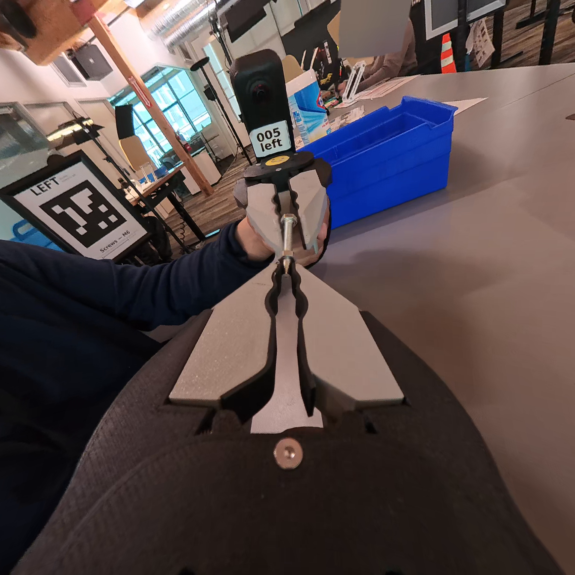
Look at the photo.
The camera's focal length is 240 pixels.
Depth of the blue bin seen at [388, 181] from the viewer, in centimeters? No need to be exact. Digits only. 36
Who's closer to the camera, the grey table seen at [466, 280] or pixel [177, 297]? grey table seen at [466, 280]
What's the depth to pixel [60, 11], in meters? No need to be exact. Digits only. 3.32
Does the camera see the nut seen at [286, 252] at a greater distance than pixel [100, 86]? no
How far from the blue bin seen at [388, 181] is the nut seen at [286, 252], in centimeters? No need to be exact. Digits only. 29
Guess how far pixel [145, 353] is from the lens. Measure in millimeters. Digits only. 365
